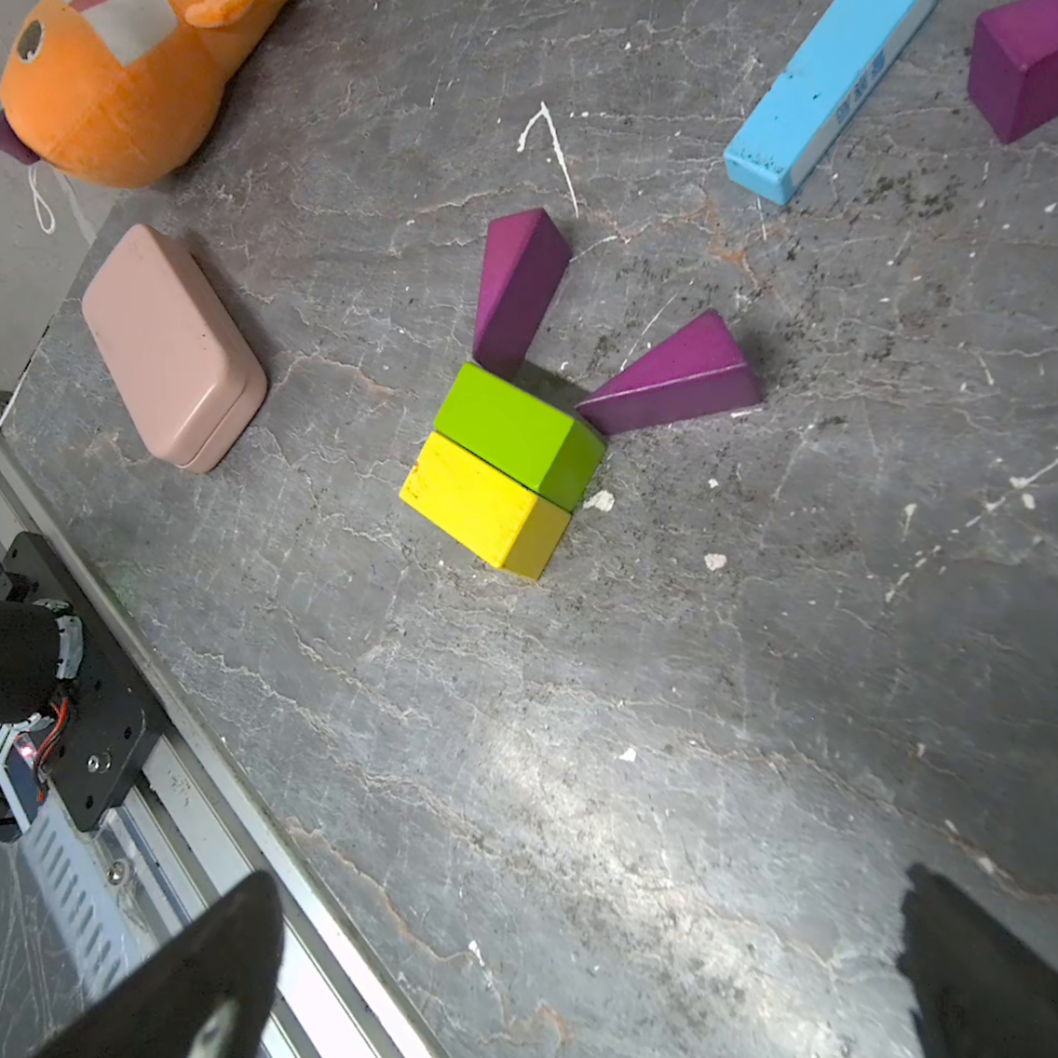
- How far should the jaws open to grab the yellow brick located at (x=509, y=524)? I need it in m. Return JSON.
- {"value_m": 0.029}
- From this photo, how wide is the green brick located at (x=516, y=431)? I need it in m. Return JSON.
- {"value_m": 0.029}
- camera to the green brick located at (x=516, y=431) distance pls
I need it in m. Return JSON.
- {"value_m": 0.238}
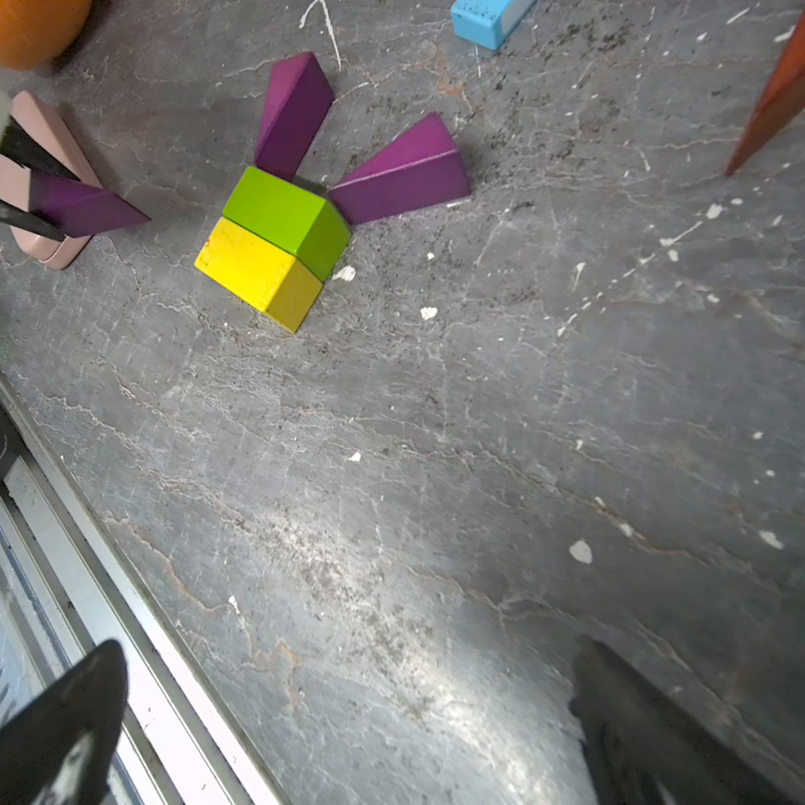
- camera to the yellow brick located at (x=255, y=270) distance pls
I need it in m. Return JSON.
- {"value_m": 0.224}
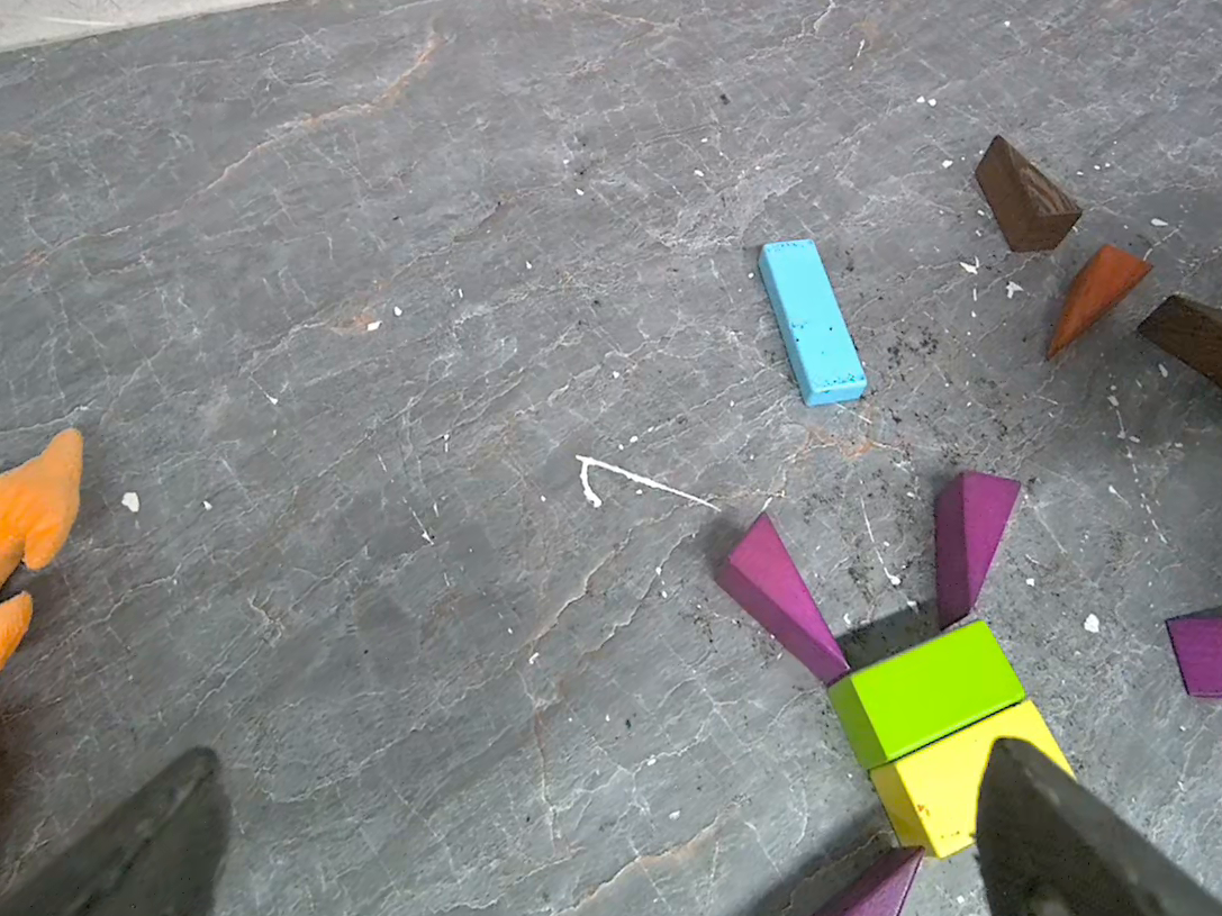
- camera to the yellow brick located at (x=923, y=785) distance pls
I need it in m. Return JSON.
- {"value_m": 0.262}
